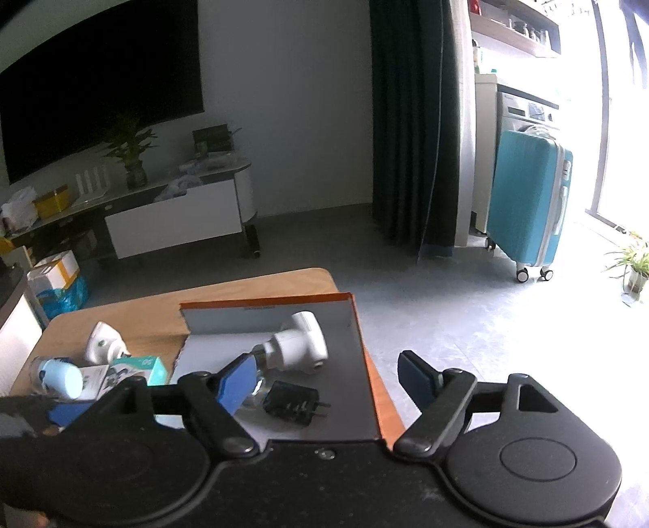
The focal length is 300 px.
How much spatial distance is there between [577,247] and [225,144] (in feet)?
6.639

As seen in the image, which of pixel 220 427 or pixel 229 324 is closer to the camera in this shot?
pixel 220 427

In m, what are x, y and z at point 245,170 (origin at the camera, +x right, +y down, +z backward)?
(-0.352, -0.495, -1.213)

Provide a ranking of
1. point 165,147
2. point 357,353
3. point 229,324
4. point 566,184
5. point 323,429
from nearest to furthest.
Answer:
point 323,429 → point 357,353 → point 229,324 → point 566,184 → point 165,147

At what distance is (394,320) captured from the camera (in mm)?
958

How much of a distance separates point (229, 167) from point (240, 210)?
0.218 m

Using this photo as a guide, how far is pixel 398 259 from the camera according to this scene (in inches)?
50.51

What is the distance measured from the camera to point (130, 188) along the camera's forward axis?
1132 mm

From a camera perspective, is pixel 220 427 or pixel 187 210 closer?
pixel 220 427

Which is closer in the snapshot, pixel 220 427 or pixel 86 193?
pixel 220 427

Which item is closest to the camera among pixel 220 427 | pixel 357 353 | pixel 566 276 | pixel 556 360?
pixel 220 427

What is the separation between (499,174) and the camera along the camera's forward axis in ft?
3.775

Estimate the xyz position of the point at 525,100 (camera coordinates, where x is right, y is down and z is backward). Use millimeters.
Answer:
(1004, -938, -1075)

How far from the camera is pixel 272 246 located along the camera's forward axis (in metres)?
1.430

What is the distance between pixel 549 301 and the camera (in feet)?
3.178

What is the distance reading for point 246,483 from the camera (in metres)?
0.045

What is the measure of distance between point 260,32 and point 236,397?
1603 millimetres

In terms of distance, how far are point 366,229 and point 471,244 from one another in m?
0.542

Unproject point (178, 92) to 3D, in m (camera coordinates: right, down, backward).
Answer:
(-0.704, -0.913, -1.092)

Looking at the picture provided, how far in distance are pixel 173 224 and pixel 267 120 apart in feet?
2.262

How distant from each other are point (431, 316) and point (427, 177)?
0.514m

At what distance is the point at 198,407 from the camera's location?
69mm

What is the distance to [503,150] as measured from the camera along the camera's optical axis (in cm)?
108.4
